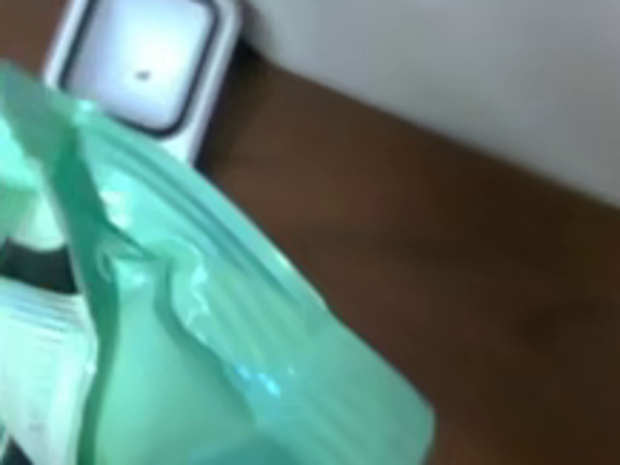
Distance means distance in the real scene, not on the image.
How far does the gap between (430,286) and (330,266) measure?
0.06 meters

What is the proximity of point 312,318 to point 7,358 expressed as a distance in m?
0.03

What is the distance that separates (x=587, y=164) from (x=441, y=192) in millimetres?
80

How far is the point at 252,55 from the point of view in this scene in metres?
0.58

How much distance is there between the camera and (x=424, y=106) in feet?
1.88

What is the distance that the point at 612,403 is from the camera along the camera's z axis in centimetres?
53.9

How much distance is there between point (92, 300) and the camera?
0.08 m

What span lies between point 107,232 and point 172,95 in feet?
1.35

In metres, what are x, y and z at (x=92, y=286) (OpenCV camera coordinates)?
(-0.018, 0.005, 0.077)

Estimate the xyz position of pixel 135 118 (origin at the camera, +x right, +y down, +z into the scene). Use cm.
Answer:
(-9.1, -5.9, 47.5)

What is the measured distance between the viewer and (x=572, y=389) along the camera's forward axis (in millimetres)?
537

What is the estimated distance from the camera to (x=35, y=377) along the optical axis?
7.8cm

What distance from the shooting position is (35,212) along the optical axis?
0.251ft

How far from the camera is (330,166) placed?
562 millimetres

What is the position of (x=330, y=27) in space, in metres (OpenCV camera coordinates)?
(0.010, -0.118, 0.541)

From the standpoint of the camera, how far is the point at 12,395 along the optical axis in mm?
79

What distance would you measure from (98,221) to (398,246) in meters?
0.48
